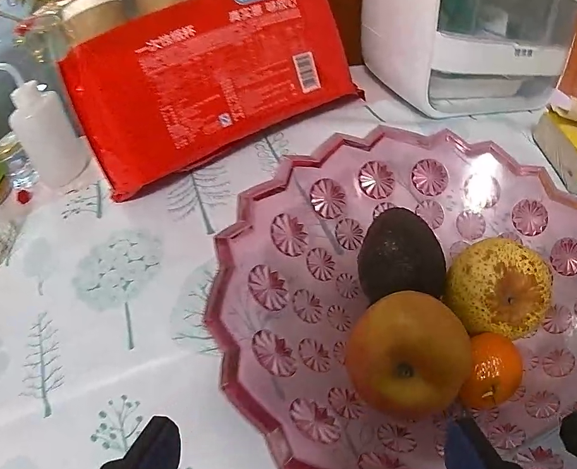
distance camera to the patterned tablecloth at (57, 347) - 0.258 m
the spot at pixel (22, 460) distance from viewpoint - 0.196 m
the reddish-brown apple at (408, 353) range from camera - 0.167 m
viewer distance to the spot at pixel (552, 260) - 0.238 m
